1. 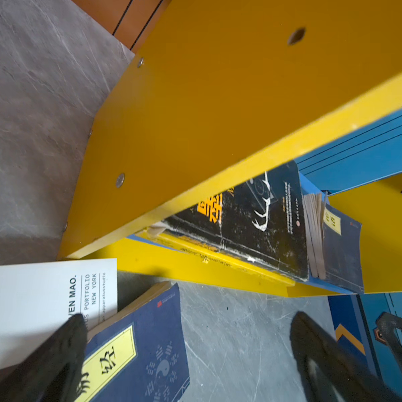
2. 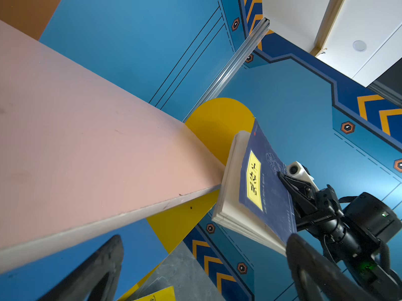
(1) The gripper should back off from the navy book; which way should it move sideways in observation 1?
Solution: Right.
